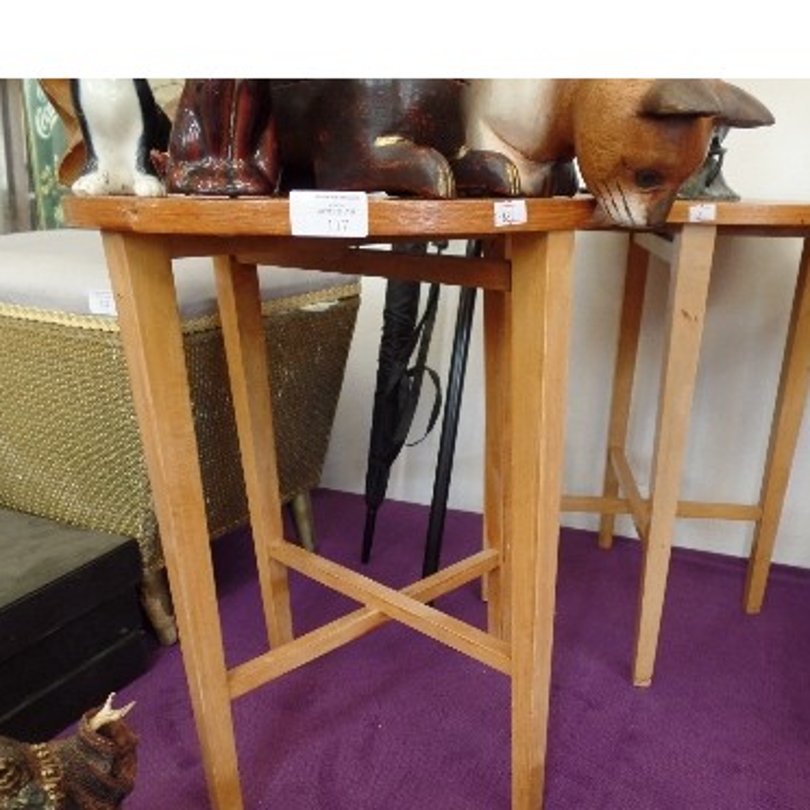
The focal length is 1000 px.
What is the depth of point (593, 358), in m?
1.472
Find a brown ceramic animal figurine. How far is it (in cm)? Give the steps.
Position in the image: (606, 136)
Endpoints: (467, 136), (774, 120)
Apparent size = √((774 - 467)² + (136 - 120)²) = 307 px
Real size ≈ 20.6 cm
Depth = focal length × real size / apparent size = 1000 × 20.6 / 307 = 67.1 cm
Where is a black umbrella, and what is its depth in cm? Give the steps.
Position in the image: (399, 384)
Endpoints: (366, 562), (423, 242)
Apparent size = √((423 - 366)² + (562 - 242)²) = 325 px
Real size ≈ 41.8 cm
Depth = focal length × real size / apparent size = 1000 × 41.8 / 325 = 128.6 cm
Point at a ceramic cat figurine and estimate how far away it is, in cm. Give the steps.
Position in the image: (118, 136)
Endpoints: (112, 79), (127, 192)
Apparent size = √((127 - 112)² + (192 - 79)²) = 114 px
Real size ≈ 8.2 cm
Depth = focal length × real size / apparent size = 1000 × 8.2 / 114 = 71.9 cm
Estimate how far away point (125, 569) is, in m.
1.055
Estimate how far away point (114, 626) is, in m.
1.070
